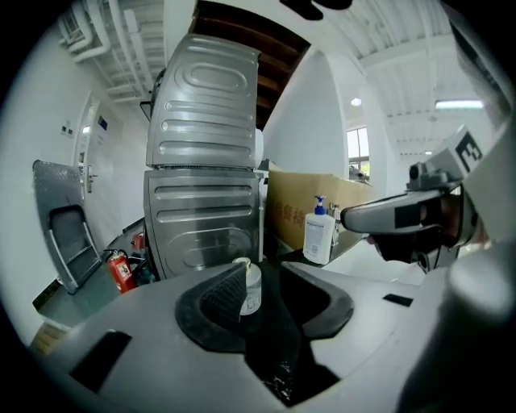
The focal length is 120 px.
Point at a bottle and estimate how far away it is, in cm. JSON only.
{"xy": [319, 226], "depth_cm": 31.3}
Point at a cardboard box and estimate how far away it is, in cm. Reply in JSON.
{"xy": [291, 193], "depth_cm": 65.7}
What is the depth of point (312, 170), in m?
1.169
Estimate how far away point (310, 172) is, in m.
1.187
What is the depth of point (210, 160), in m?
0.462
